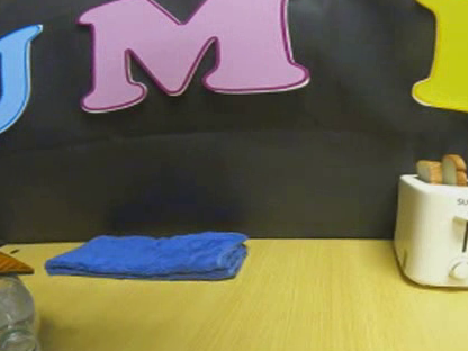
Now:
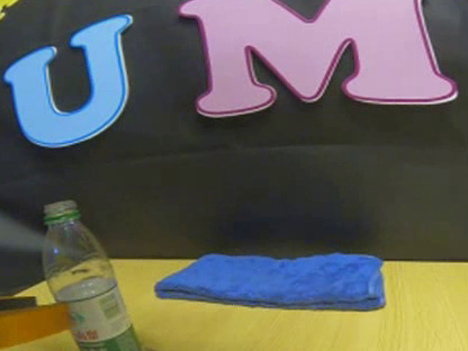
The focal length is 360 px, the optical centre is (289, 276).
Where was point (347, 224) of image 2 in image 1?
[213, 205]
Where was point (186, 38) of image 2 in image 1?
[81, 44]
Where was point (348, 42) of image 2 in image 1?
[212, 39]
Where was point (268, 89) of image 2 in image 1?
[140, 86]
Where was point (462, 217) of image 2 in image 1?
[323, 196]
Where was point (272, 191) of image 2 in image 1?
[147, 177]
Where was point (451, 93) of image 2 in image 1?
[303, 80]
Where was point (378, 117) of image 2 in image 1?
[237, 106]
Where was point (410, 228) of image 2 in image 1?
[272, 208]
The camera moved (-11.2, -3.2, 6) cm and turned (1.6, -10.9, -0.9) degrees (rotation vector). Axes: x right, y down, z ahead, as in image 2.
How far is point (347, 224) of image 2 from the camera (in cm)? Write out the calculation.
Same point in image 1: (213, 205)
Lens distortion: too large to triangulate
Depth by eye ≈ 61.0 cm
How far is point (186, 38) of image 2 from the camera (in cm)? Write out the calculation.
Same point in image 1: (81, 44)
Lens distortion: too large to triangulate
Depth by eye ≈ 44.2 cm
